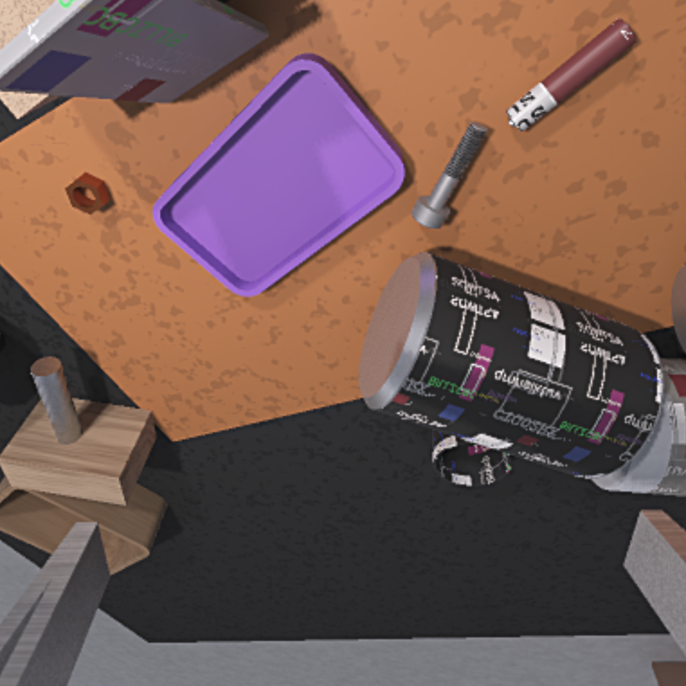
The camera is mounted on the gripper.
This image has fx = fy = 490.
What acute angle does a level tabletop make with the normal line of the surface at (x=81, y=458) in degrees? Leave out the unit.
0
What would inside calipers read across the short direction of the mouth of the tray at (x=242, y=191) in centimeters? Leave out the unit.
6
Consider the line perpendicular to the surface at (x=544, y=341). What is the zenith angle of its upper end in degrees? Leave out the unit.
61
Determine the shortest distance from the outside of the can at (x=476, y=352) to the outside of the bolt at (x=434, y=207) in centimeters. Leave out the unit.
1
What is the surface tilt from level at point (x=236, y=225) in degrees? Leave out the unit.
0
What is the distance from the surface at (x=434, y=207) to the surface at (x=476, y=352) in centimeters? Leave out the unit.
6
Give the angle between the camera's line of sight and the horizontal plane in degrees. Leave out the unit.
48
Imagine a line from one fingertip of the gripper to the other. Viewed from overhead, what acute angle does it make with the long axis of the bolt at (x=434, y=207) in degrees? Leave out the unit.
70
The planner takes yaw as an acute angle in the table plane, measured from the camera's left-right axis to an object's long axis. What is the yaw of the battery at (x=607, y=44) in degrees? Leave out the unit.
44
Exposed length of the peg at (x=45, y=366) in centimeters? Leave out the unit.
6
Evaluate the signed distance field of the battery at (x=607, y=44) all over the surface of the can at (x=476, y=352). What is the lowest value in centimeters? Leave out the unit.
6
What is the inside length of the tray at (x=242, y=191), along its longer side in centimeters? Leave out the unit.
10
